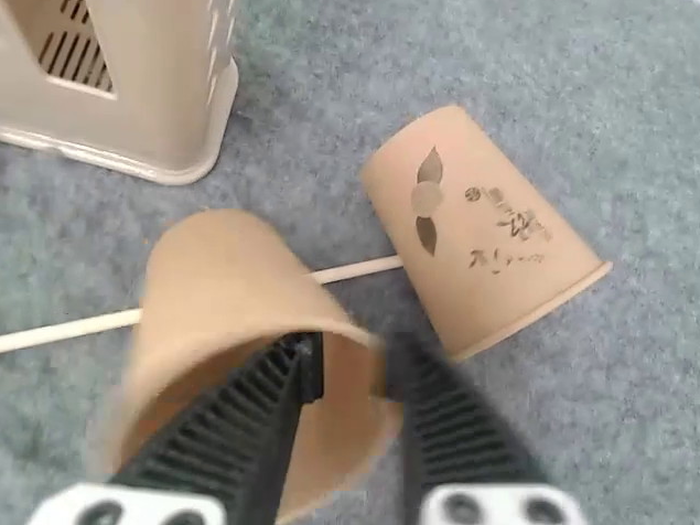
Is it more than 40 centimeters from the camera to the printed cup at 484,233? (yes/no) no
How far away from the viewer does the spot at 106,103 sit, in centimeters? 16 centimeters
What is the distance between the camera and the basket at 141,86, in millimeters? 149 millimeters
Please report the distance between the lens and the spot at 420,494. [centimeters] 8 centimeters
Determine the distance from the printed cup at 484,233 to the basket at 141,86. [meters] 0.12 meters
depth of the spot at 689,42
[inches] 12 inches
